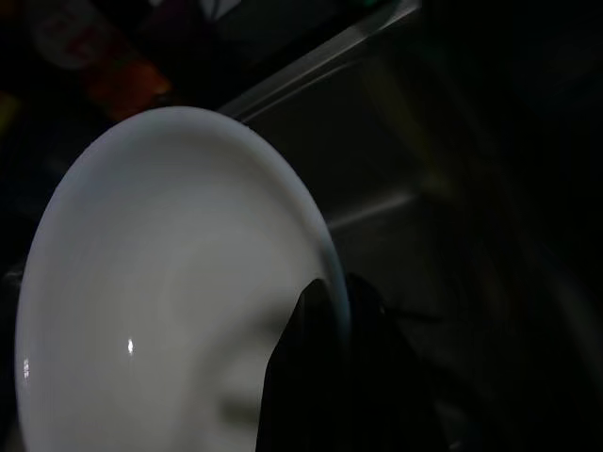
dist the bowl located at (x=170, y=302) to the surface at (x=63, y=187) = 5.6 centimeters
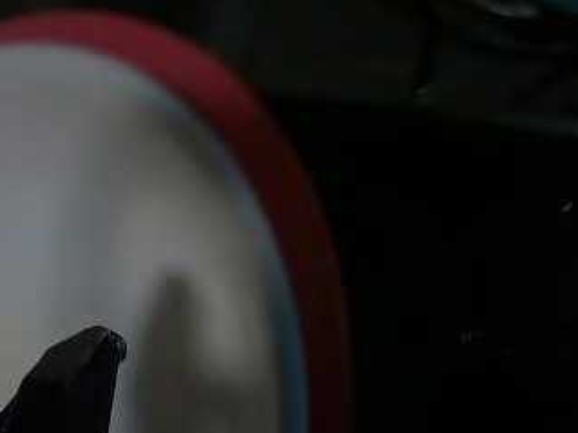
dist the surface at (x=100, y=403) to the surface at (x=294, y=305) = 3.8 centimeters
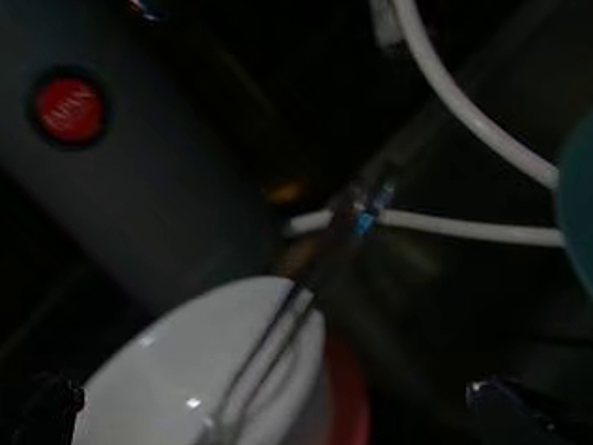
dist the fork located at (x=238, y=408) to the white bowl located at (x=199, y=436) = 2.5 centimeters
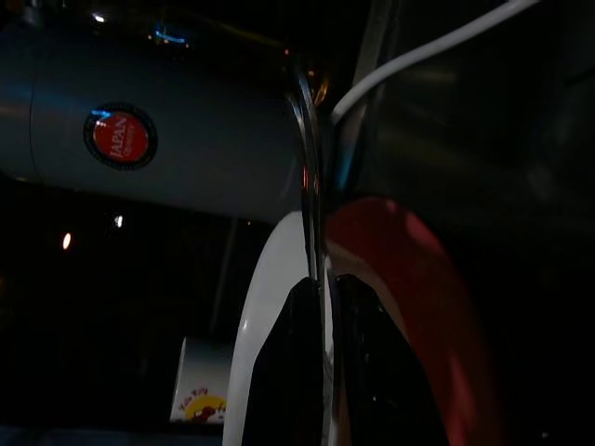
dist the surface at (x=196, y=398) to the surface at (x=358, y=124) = 31.0 centimeters
